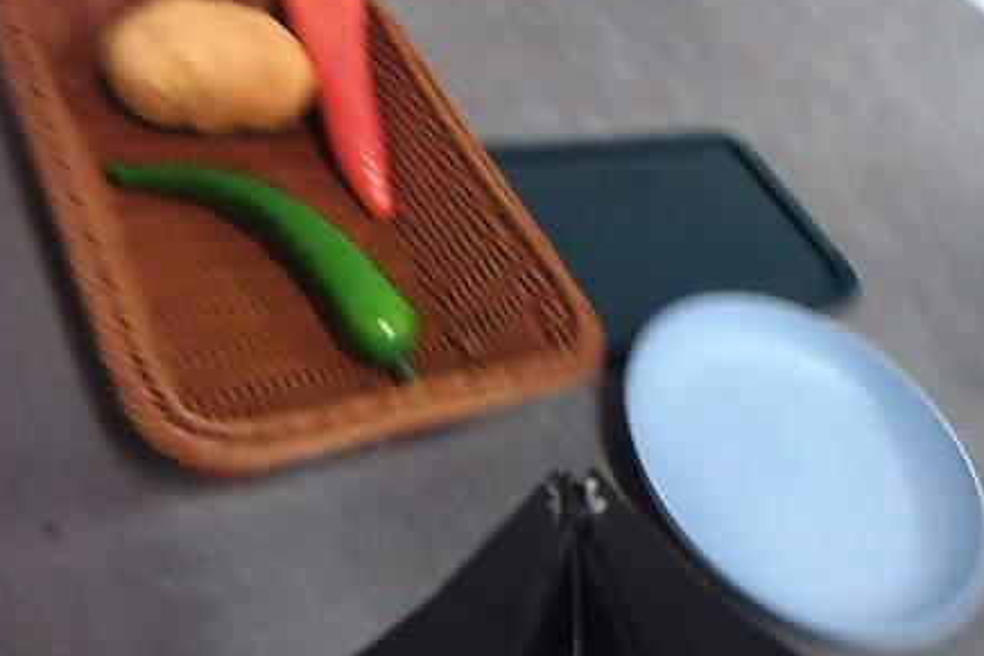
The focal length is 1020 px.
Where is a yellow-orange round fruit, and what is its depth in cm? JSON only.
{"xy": [209, 62], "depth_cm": 47.0}
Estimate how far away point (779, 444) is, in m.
0.53
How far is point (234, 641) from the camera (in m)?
0.36
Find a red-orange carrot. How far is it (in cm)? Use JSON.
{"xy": [347, 75], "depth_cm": 51.1}
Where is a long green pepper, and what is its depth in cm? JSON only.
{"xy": [288, 236], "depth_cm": 45.1}
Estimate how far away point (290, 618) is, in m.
0.38
